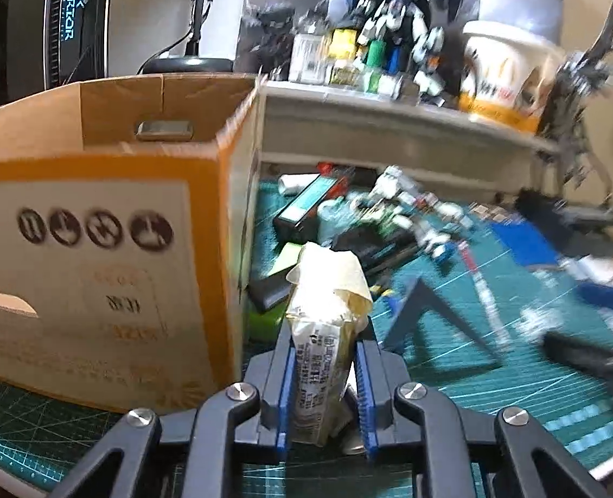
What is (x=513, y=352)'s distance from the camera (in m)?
0.237

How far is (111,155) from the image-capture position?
83 mm

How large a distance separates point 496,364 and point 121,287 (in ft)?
0.856

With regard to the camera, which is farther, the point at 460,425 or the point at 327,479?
the point at 327,479

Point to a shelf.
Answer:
[399, 112]

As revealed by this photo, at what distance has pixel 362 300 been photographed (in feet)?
0.388

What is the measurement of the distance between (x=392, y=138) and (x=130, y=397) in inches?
20.49

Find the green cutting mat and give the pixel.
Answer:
[492,383]

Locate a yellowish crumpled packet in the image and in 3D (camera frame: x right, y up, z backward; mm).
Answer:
[323,323], at (5, -24, -106)

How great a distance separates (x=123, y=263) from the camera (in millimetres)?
104

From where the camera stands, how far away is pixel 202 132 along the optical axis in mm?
401

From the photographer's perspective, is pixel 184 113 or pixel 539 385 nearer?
pixel 539 385

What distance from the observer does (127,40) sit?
1.584 ft

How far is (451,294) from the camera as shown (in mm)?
301

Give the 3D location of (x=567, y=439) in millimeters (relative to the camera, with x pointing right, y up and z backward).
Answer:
(188, -142, -159)

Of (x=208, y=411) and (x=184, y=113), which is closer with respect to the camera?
(x=208, y=411)

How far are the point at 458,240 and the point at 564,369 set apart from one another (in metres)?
0.217

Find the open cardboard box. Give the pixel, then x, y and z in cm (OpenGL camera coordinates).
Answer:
[75, 236], at (-8.0, 0.4, -9.6)

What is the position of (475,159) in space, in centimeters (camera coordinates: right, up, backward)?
(31.1, 16.6, -54.8)

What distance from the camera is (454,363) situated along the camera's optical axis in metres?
0.229

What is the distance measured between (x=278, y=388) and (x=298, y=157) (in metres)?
0.471
